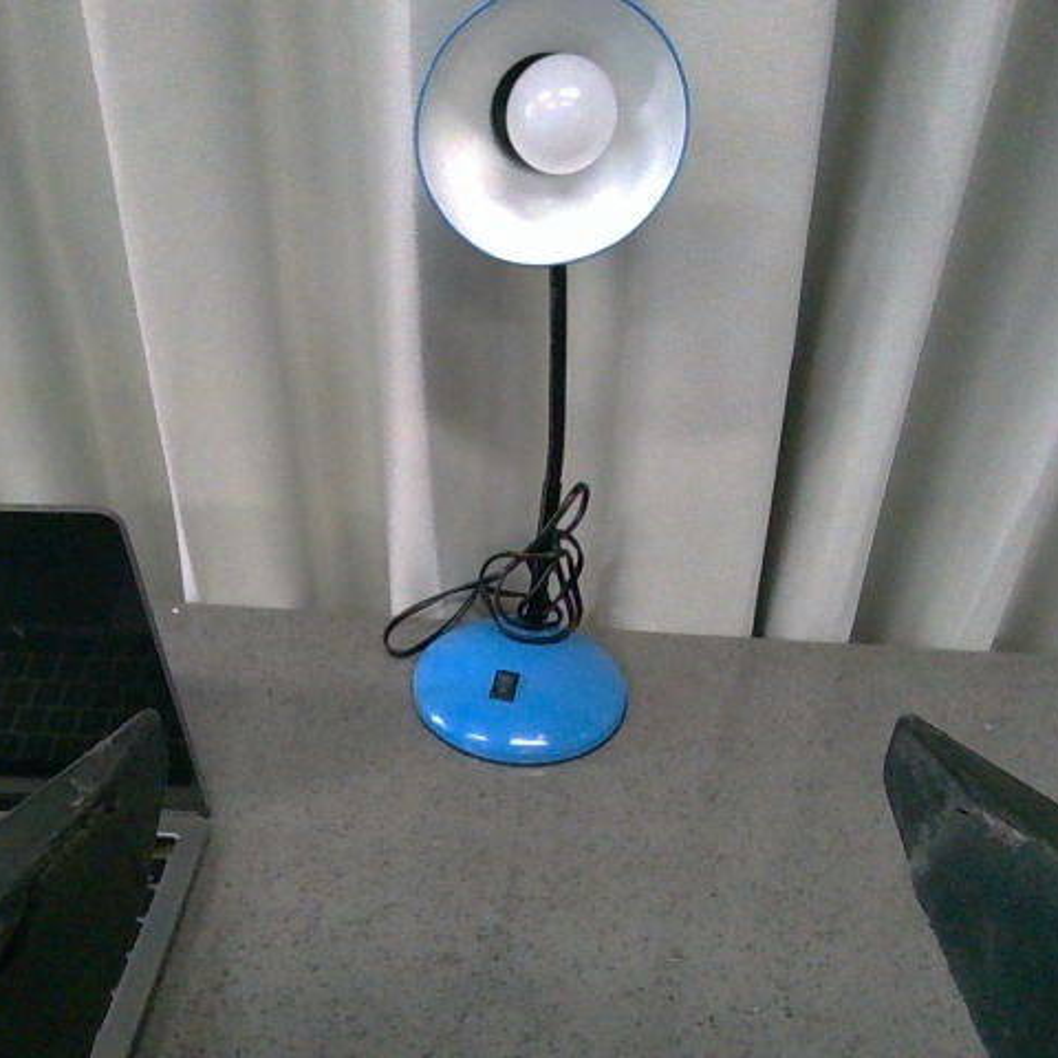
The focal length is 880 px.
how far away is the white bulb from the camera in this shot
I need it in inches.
The white bulb appears at a camera distance of 14.6 in.
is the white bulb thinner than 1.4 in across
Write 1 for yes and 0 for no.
0
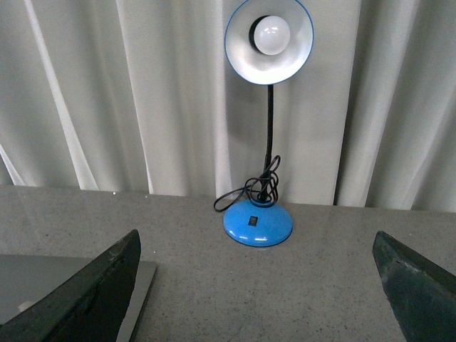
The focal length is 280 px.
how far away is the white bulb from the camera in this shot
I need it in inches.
The white bulb appears at a camera distance of 14.5 in.
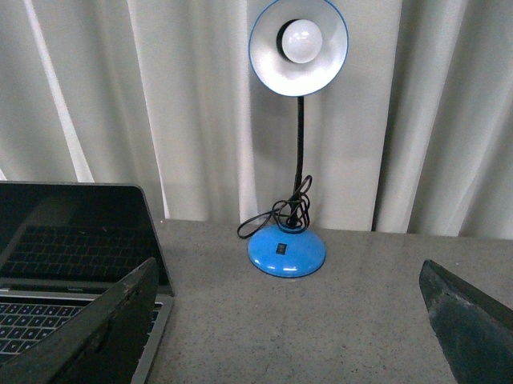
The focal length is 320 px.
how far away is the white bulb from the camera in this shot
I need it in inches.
The white bulb appears at a camera distance of 14.6 in.
